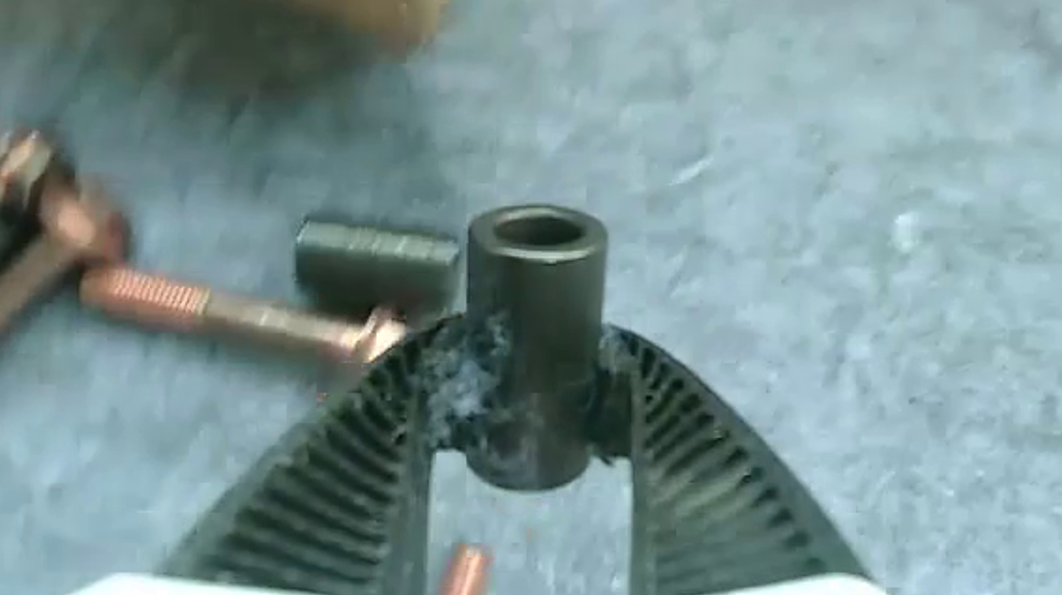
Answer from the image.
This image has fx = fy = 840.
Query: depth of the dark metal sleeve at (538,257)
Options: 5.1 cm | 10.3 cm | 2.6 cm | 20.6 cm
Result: 10.3 cm
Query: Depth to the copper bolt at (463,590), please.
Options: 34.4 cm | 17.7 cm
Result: 17.7 cm
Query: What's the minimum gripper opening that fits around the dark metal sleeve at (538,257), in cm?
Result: 1.6 cm
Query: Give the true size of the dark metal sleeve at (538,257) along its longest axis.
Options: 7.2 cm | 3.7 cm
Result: 3.7 cm
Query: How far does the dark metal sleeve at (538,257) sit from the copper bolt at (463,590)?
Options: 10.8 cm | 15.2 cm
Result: 10.8 cm
